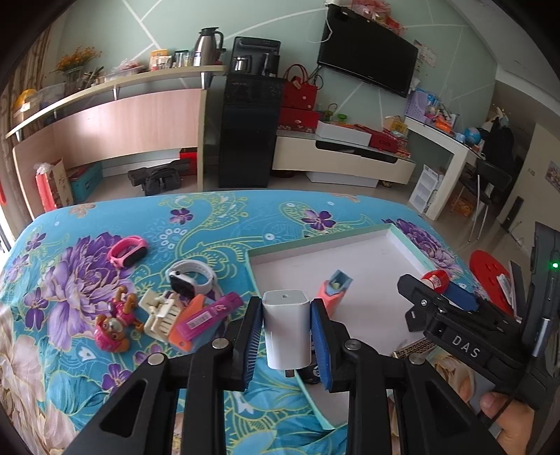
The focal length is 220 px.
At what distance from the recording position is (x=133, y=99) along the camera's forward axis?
0.811 meters

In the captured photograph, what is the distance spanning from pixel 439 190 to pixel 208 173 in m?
1.803

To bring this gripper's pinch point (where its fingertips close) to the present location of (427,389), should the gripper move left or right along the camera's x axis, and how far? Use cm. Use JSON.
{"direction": "right", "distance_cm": 5.1}

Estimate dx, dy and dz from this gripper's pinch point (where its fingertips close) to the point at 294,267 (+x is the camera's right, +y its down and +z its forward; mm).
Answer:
(15, -6, 170)

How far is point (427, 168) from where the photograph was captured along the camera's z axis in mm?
1401

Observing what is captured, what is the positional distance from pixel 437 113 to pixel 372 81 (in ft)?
2.281

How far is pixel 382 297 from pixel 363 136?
1450mm

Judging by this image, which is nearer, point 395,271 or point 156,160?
point 395,271

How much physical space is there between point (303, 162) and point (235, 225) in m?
1.133

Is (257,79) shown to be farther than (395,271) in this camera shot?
Yes

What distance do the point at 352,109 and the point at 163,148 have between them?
4.838ft

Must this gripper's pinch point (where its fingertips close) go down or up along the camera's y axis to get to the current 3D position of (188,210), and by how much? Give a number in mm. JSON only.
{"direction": "up", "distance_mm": 98}

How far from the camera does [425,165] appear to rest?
4.668ft

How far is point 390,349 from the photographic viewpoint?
220 millimetres

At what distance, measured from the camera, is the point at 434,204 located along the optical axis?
1.474 m

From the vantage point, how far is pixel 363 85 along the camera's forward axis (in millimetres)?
1313

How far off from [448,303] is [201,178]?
1.021 m

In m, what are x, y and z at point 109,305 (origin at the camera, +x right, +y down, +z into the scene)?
(-0.193, 0.064, 0.174)

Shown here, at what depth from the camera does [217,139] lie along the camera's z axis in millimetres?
1323

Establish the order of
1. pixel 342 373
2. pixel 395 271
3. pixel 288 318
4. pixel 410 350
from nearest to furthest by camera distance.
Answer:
pixel 342 373, pixel 288 318, pixel 410 350, pixel 395 271

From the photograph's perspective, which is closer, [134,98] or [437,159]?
[134,98]

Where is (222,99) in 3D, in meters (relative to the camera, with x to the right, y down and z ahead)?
(-0.400, -0.959, 1.114)

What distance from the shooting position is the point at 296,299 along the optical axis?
120 mm

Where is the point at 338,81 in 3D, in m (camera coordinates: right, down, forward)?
(0.424, -1.280, 1.260)

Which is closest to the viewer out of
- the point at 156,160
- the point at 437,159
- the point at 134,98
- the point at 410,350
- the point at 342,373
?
the point at 342,373

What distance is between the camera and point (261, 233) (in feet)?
1.118

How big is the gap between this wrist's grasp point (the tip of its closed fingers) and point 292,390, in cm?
11.7
